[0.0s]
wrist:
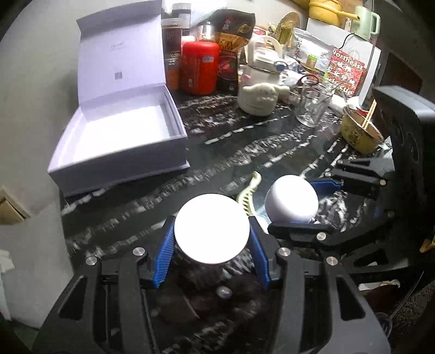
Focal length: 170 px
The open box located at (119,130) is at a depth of 30.3 centimeters.
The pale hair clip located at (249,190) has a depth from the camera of 21.2 centimeters.
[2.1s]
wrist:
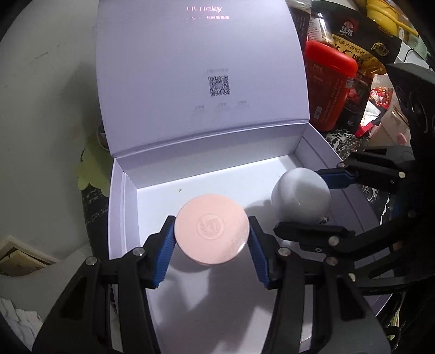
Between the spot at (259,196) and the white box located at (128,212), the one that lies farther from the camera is the spot at (259,196).
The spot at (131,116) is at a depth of 13.1 centimeters.
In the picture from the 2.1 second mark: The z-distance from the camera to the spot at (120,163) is 14.4 centimeters.
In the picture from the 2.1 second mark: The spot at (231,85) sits 14.0 centimeters from the camera.
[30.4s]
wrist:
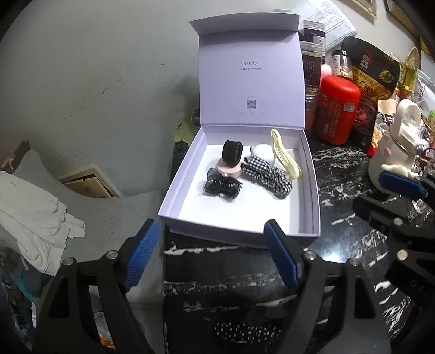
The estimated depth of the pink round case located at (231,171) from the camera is 29.9 centimeters.
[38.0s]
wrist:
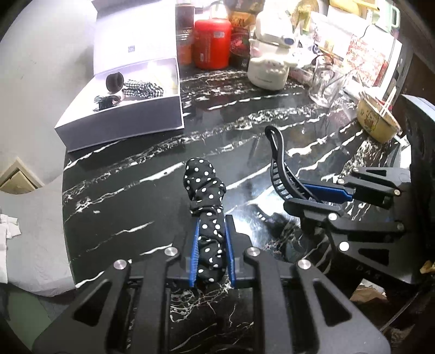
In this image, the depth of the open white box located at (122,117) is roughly 20.5 centimeters.
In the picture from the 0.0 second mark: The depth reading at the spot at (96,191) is 21.1 centimeters.
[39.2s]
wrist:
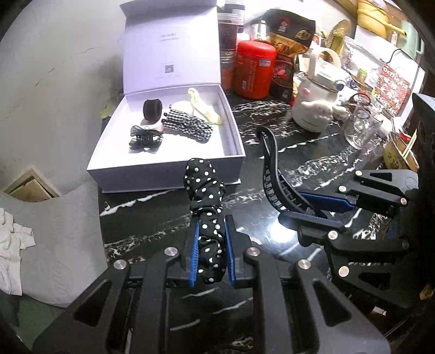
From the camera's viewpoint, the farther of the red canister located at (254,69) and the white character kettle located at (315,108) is the red canister.
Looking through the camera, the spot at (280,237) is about 19.7 centimeters away.
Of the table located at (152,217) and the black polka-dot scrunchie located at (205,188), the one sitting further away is the table.
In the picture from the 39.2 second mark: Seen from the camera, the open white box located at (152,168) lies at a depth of 20.2 centimeters.
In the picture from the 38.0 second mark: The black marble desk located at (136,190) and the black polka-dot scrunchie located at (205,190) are 10.7 centimeters apart.
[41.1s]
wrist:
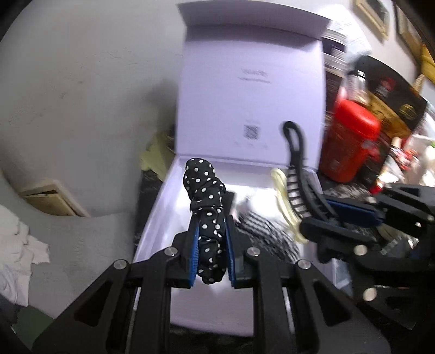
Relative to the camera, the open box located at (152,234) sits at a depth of 18.2 centimeters.
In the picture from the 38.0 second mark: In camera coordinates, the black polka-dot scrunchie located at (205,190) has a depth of 12.0 centimeters.
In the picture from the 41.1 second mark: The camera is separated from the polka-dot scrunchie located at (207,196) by 11.7 centimeters.
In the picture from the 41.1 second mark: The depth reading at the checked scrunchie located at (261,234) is 19.2 centimeters.
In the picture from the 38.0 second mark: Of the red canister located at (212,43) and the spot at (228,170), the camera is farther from the red canister located at (212,43).
